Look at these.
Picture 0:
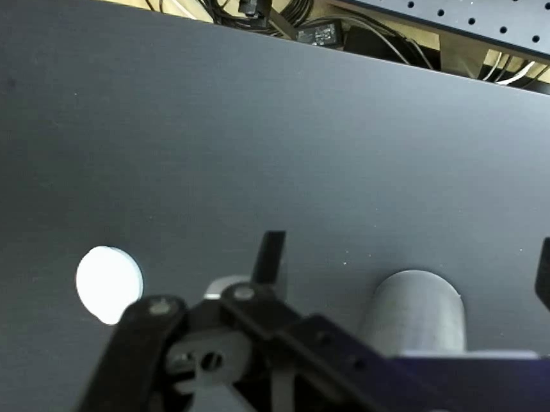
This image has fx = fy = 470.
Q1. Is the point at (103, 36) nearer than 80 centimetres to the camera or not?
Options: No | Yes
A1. Yes

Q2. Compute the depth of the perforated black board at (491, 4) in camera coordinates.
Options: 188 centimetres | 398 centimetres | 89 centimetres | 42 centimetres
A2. 42 centimetres

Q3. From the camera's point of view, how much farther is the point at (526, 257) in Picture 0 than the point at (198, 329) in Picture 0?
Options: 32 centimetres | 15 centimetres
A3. 32 centimetres

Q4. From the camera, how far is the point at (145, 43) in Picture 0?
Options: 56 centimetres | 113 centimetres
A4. 56 centimetres

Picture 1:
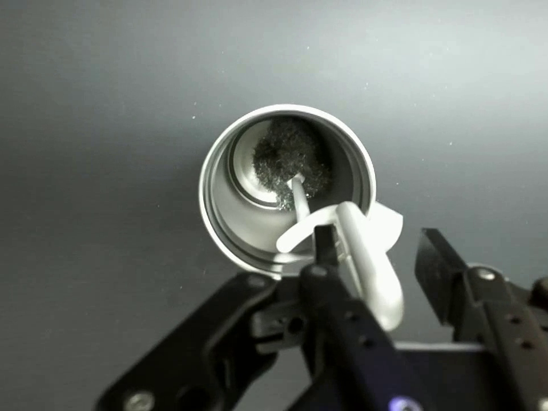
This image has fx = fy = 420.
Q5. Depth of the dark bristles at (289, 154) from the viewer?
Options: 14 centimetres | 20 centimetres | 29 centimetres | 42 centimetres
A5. 42 centimetres

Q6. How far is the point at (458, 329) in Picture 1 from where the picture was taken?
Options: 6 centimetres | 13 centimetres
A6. 13 centimetres

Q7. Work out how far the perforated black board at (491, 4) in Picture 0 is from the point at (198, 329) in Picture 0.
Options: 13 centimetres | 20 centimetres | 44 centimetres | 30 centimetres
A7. 44 centimetres

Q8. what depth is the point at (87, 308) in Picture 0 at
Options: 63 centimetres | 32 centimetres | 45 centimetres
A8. 63 centimetres

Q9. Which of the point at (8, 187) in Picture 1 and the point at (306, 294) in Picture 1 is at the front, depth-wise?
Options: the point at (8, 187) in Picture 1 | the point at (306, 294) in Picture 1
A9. the point at (306, 294) in Picture 1

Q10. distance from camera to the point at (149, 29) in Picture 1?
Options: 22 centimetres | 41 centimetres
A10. 41 centimetres

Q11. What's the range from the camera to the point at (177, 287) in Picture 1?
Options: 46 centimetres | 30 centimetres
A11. 46 centimetres

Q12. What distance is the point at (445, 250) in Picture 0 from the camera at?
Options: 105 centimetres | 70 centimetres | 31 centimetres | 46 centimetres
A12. 46 centimetres

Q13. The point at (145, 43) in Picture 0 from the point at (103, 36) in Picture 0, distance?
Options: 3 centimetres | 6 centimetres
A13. 6 centimetres

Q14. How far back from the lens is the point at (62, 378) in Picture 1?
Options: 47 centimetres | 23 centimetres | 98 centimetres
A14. 47 centimetres

